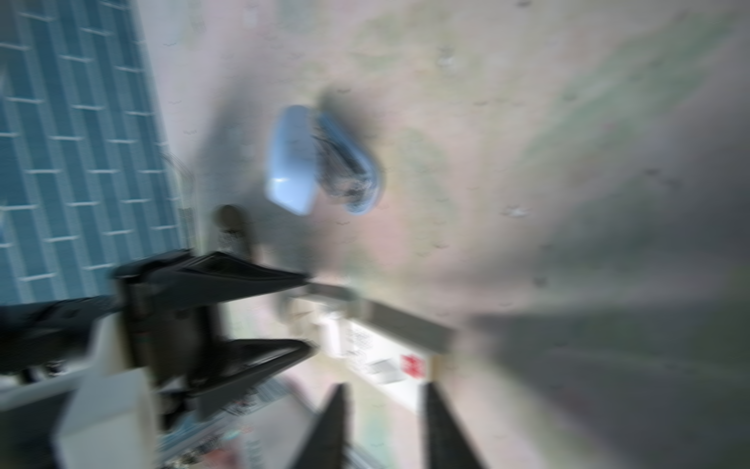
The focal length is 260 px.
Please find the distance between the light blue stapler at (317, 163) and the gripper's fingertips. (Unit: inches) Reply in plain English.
Distance is 3.4 inches.
